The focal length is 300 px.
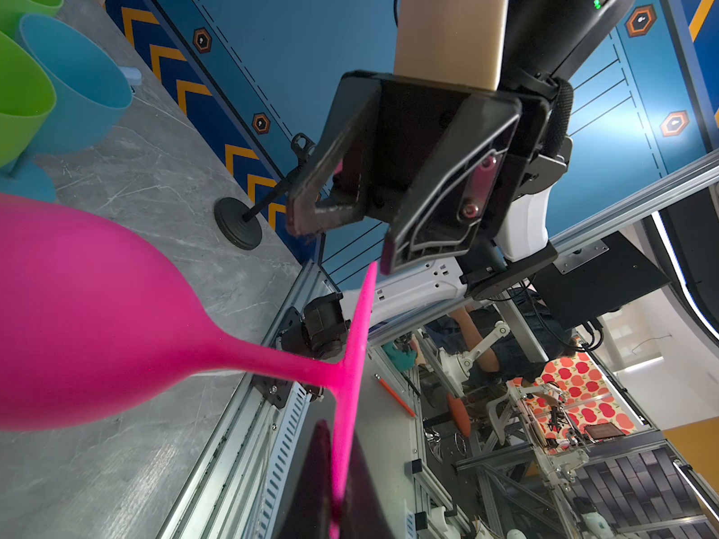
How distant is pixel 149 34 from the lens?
2.073 ft

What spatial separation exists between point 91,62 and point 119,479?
380 millimetres

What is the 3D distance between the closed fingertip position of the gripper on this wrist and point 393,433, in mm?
761

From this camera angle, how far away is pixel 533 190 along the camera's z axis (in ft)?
0.818

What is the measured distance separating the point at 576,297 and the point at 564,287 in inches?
1.32

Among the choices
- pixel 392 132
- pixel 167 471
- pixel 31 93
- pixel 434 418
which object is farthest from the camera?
pixel 434 418

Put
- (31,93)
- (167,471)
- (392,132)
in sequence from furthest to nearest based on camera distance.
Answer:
1. (167,471)
2. (31,93)
3. (392,132)

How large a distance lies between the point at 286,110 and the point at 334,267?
0.381 m

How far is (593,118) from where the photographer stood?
63.4 cm

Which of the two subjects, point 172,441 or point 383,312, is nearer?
point 172,441

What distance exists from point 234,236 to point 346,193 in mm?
463

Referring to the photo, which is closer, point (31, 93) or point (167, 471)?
point (31, 93)

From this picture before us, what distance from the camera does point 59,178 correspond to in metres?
0.343

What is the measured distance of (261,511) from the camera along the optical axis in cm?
38.3

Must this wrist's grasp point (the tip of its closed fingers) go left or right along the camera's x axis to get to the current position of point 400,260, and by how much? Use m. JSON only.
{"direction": "right", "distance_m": 0.023}

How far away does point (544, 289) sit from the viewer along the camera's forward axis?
870mm

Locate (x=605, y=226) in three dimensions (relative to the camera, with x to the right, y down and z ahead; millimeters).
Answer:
(528, -88, 701)

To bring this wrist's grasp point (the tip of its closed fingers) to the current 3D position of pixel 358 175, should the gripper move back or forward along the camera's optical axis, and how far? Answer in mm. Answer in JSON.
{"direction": "forward", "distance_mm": 63}

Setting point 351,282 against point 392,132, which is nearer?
point 392,132

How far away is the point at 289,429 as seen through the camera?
484 millimetres

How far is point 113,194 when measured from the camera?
397mm

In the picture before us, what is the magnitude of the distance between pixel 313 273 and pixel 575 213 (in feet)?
2.030

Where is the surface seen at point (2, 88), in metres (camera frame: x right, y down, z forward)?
(-0.278, -0.132, 0.210)

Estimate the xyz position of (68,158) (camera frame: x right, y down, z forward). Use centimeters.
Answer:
(-38.3, -13.6, 36.4)

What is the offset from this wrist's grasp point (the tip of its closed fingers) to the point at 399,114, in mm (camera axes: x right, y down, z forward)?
(28, -121, 55)

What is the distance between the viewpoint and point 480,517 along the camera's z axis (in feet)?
0.226

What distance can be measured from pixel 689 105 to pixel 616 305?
0.404 metres
